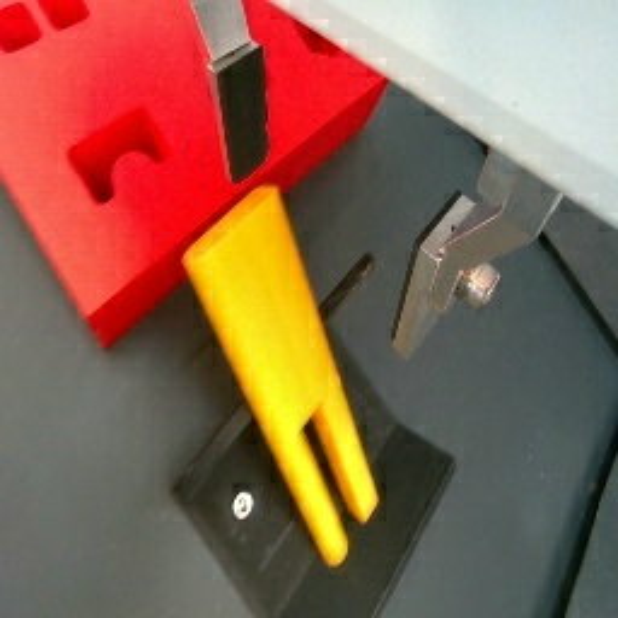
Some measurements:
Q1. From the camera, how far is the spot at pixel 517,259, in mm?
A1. Close to 325 millimeters.

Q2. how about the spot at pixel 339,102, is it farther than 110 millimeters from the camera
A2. yes

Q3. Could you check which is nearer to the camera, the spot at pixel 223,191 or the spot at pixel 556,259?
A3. Going with the spot at pixel 223,191.

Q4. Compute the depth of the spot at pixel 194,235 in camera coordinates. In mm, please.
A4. I'd say 191 millimeters.

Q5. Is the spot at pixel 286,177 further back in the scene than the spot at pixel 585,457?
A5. no

